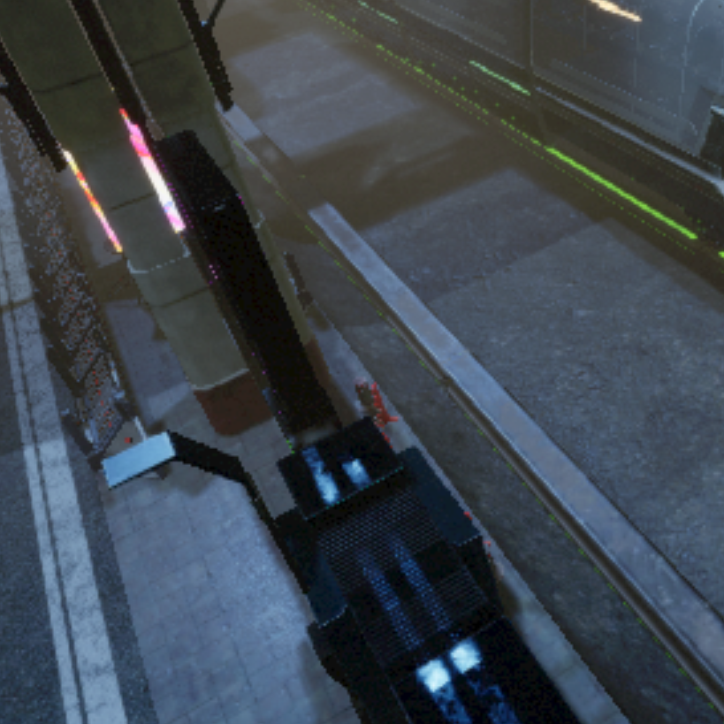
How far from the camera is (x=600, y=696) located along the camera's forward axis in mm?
10311

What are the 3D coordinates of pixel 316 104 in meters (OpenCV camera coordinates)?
(-1.34, -9.08, 30.52)

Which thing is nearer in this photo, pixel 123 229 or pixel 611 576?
pixel 611 576

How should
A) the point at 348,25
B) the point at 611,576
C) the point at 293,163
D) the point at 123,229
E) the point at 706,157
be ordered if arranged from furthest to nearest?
1. the point at 348,25
2. the point at 293,163
3. the point at 706,157
4. the point at 123,229
5. the point at 611,576

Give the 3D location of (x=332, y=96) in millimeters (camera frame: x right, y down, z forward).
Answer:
(-800, -9468, 30758)

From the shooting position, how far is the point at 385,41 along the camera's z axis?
29394 millimetres

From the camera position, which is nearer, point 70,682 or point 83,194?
point 70,682

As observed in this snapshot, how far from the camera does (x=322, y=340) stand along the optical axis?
17.7 m

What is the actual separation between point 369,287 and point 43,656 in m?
9.62

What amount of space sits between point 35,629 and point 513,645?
9.34 meters

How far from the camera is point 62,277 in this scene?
855 inches

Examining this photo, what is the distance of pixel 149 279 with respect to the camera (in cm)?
1406

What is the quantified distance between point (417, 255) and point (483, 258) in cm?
178

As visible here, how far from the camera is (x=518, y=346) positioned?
17530mm

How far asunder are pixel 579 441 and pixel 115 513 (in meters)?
8.02

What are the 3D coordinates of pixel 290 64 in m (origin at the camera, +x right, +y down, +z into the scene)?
(-2.52, -11.74, 34.37)

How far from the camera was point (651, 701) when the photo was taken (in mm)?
10773

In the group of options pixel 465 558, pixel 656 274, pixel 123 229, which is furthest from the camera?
pixel 656 274

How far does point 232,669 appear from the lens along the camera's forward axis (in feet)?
40.7

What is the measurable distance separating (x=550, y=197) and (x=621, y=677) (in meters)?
13.8

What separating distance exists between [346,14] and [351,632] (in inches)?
1115

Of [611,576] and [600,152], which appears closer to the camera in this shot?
[611,576]

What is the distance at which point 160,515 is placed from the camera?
15.2m
